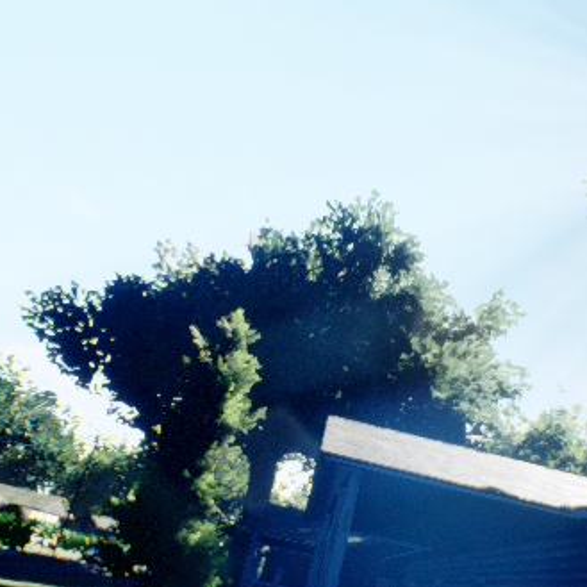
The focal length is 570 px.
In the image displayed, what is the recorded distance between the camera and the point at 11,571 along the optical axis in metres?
28.7

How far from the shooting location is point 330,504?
14635mm

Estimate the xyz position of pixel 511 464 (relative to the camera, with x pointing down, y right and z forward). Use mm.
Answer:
(4369, 5582, 13532)

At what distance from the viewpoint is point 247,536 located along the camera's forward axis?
4965 cm

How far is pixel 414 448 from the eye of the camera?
12.3 metres

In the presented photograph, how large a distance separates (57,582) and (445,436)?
33263 mm

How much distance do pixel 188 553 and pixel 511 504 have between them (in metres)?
17.9

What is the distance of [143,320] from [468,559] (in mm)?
42494

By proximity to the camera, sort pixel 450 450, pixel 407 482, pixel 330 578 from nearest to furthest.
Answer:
pixel 330 578, pixel 407 482, pixel 450 450

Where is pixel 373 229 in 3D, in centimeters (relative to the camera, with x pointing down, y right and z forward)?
(-657, 896, 6265)

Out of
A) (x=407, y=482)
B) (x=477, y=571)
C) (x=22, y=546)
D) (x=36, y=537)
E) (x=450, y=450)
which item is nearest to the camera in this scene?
(x=407, y=482)

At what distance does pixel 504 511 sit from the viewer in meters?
10.3

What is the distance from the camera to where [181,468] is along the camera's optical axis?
975 inches

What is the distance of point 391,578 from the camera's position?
2822 cm

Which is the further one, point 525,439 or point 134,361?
point 525,439

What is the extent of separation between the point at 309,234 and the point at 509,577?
162 ft

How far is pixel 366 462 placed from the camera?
30.3 feet

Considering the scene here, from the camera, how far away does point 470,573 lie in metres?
16.5

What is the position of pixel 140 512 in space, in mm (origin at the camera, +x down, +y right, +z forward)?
(9622, -6576, 24726)

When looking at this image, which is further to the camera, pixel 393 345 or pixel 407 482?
pixel 393 345

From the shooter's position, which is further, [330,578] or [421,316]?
[421,316]

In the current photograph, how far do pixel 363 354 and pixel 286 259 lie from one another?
12.1m

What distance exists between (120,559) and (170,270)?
43162mm
